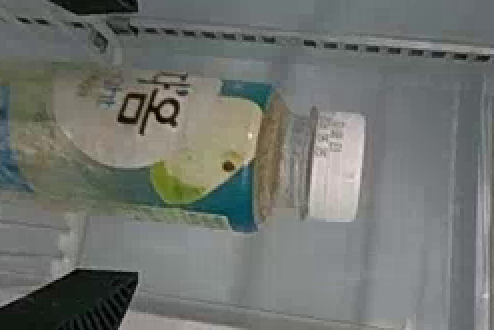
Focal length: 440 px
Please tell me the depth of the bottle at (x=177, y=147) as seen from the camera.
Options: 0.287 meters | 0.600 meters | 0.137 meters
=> 0.137 meters
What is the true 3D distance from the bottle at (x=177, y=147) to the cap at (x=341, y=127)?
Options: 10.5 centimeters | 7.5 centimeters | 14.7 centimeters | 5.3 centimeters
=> 5.3 centimeters
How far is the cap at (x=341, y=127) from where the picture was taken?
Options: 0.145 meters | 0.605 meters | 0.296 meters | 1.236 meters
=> 0.145 meters
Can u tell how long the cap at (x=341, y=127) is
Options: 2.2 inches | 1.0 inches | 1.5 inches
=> 1.5 inches
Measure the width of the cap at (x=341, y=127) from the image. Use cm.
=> 1.6 centimeters
